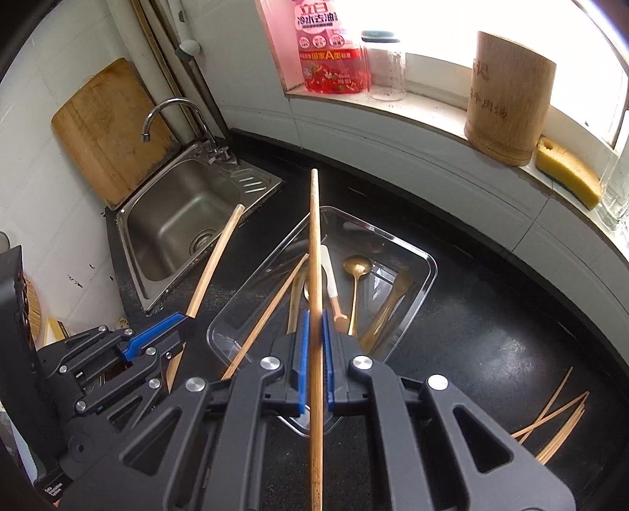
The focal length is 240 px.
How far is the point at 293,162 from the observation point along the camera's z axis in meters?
0.52

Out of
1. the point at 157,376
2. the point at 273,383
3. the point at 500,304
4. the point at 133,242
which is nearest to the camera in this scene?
the point at 273,383

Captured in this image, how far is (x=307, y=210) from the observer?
0.43 meters

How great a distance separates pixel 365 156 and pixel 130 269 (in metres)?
0.56

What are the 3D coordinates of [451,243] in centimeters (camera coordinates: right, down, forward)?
(21.6, -2.4, 34.2)

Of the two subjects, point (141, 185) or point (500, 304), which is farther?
point (141, 185)

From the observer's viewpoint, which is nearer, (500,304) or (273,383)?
(273,383)

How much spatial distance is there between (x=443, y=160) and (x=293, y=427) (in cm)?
37.0

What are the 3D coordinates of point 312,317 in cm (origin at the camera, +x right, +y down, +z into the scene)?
(-0.1, 3.0, 11.9)

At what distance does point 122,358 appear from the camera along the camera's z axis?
11.3cm

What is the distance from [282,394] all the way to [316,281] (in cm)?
7.3

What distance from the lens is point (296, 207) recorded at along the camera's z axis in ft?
1.45

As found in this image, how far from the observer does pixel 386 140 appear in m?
0.31

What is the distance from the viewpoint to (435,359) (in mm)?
265

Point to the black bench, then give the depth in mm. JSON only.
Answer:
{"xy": [491, 334], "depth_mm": 258}

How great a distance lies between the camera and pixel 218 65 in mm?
407

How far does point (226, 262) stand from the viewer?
40.7cm

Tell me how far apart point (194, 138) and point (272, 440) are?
3.105ft
